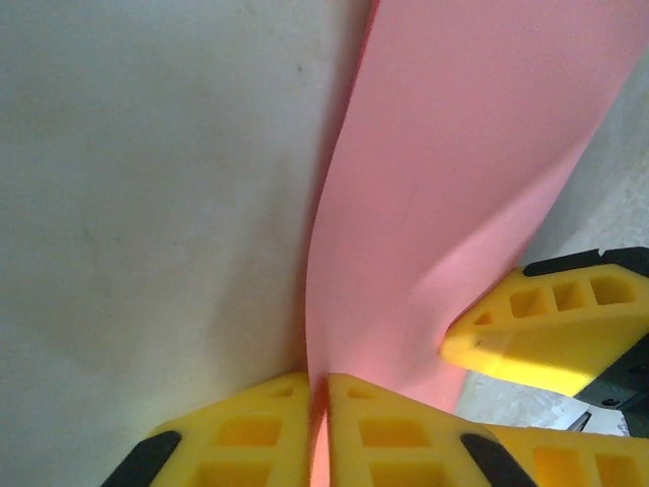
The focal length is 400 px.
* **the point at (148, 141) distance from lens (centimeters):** 5.2
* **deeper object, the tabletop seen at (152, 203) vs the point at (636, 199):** point at (636, 199)
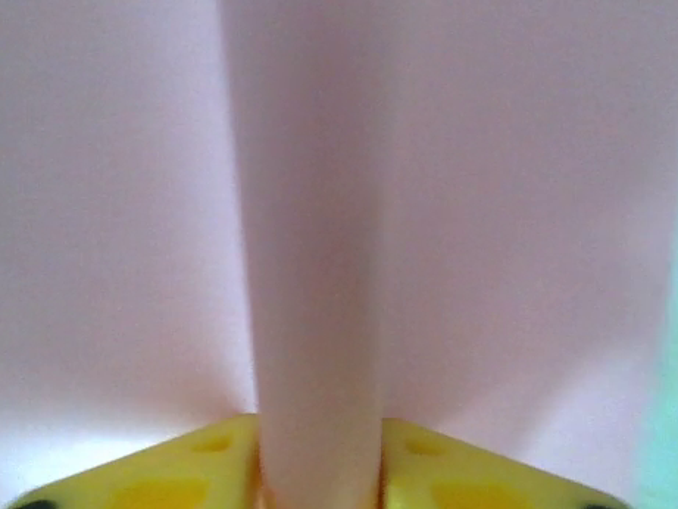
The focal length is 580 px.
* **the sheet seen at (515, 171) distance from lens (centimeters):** 10.5
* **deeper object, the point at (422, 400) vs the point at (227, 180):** point at (422, 400)
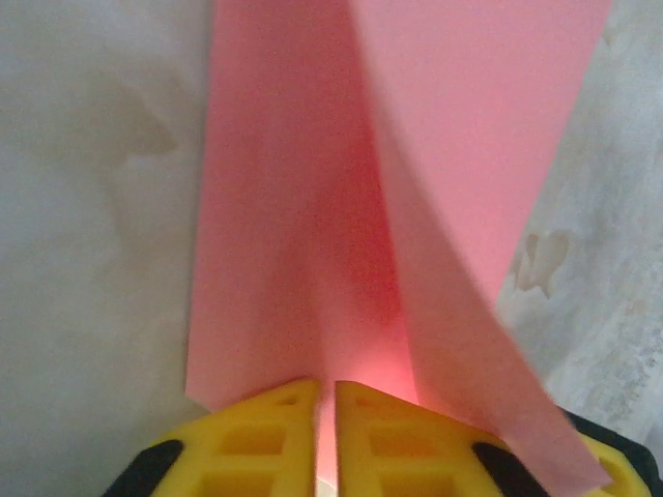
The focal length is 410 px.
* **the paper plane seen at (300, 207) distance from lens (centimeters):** 7.6
